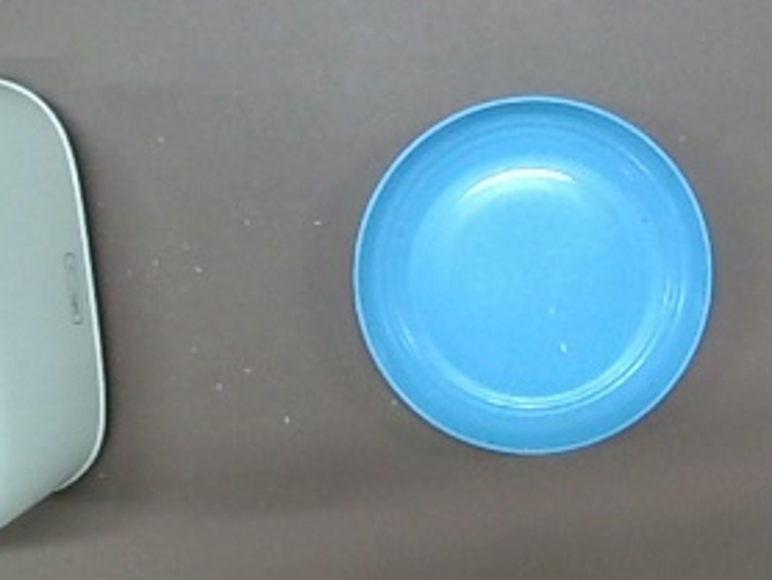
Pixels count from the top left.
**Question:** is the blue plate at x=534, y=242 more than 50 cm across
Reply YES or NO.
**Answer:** NO

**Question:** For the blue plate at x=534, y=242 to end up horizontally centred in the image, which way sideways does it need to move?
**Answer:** left

